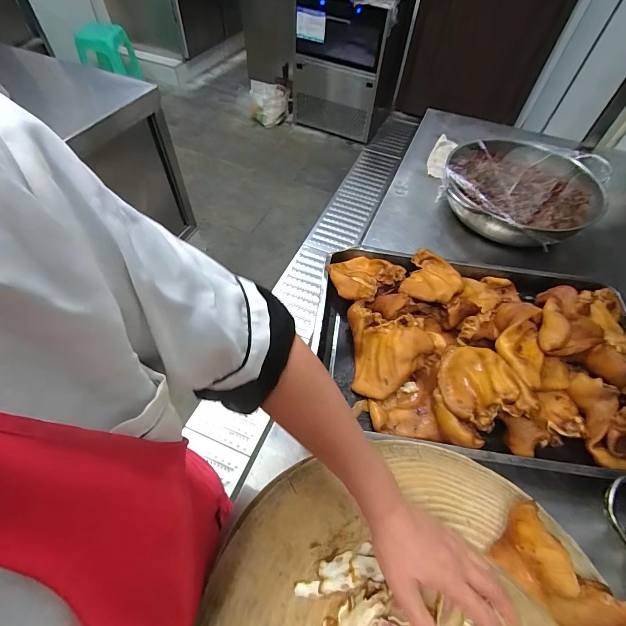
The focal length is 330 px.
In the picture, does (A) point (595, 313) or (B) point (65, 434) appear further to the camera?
(A) point (595, 313)

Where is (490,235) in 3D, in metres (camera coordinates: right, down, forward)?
(0.411, -0.178, 0.781)

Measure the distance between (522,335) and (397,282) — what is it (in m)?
0.226

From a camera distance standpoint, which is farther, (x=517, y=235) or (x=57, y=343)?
(x=517, y=235)

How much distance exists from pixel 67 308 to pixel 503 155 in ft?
3.454

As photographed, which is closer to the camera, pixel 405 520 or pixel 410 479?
pixel 405 520

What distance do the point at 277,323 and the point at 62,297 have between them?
0.170 meters

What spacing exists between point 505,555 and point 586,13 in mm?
2651

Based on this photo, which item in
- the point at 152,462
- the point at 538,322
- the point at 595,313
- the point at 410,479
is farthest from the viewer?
the point at 595,313

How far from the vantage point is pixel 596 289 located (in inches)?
25.85

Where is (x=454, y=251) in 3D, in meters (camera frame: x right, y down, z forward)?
(0.342, -0.145, 0.810)

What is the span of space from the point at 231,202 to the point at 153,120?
0.948 meters

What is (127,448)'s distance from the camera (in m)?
0.188

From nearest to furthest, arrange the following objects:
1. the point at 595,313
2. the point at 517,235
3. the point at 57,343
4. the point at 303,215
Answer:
the point at 57,343
the point at 595,313
the point at 517,235
the point at 303,215

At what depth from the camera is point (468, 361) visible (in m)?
0.505

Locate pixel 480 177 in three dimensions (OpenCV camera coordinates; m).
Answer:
(0.429, -0.344, 0.865)

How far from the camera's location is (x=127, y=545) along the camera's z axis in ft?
0.583

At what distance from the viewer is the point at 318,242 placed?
79.83 inches

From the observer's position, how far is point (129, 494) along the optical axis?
18.7 centimetres

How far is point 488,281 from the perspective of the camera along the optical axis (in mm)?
696

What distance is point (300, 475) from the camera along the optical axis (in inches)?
16.29

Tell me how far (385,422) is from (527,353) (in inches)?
9.94

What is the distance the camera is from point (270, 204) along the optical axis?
7.374 ft
